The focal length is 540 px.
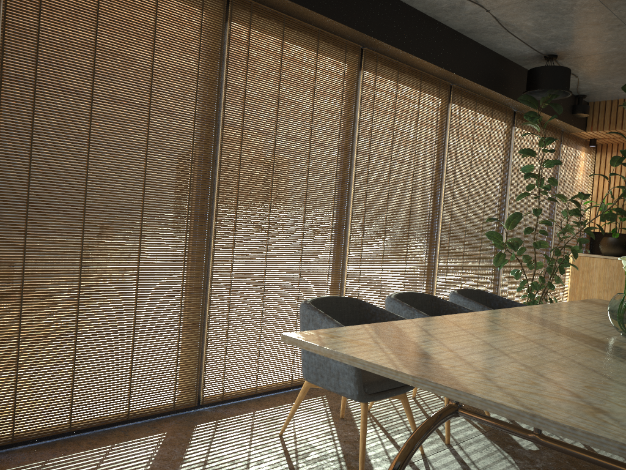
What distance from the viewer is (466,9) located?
496 cm

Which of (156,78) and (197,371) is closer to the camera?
(156,78)

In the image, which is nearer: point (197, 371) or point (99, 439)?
point (99, 439)

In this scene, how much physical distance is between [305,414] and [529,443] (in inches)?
63.8

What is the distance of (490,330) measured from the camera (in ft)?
10.00

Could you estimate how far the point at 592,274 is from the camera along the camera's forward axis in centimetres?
828

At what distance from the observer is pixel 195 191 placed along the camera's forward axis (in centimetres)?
386

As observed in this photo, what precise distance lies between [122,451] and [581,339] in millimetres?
2728

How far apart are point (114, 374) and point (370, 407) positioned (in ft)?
6.40

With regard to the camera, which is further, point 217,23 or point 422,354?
point 217,23

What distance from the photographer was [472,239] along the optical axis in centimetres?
646

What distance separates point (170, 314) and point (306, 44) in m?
2.42

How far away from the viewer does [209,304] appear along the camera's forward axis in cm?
401

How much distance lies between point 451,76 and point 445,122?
510 millimetres

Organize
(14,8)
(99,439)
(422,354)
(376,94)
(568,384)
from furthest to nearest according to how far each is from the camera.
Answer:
(376,94), (99,439), (14,8), (422,354), (568,384)

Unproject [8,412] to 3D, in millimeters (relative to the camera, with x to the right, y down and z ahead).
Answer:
(-1755, 1025, 3128)

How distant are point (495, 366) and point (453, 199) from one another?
4107mm

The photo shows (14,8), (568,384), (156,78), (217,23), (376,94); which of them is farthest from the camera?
(376,94)

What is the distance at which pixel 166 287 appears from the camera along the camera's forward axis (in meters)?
3.76

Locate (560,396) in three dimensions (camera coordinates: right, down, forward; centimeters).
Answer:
(85, 55, 186)

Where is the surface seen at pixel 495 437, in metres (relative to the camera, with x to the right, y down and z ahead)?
(1.32, 1.47, 3.93)

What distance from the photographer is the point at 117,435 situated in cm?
346

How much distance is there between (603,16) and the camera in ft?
16.0
